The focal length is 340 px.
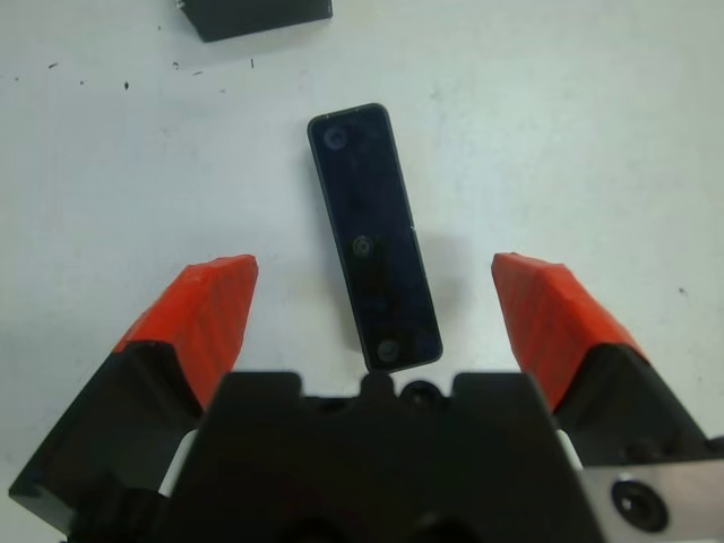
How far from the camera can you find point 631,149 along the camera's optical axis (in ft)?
0.43

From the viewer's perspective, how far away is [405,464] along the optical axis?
47mm

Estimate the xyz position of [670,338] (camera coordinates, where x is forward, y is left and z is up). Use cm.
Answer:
(13.8, -12.3, -1.9)

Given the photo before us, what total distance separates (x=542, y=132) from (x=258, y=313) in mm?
131

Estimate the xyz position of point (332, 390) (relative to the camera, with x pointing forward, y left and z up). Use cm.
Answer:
(13.6, 1.6, -3.9)

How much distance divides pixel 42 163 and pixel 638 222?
23.4 cm

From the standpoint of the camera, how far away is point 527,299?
100mm

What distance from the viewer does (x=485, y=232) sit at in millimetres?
133

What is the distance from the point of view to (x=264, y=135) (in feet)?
0.42

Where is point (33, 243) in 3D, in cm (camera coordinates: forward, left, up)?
(12.8, 13.1, 1.9)

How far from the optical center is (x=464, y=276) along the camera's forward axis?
0.13 metres

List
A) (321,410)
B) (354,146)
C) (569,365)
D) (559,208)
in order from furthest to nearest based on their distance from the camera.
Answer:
(559,208), (354,146), (569,365), (321,410)

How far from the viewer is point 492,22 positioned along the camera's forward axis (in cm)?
12.7

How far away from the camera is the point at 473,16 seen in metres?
0.13

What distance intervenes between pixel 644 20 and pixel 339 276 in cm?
15.8

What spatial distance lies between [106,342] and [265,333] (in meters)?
0.06

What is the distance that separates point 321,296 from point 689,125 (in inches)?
6.41

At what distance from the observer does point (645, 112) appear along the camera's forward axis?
13.1 centimetres

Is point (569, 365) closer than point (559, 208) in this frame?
Yes

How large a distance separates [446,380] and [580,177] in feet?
0.32

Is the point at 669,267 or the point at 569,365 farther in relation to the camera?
the point at 669,267

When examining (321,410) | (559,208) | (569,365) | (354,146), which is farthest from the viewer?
(559,208)

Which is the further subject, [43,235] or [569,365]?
[43,235]
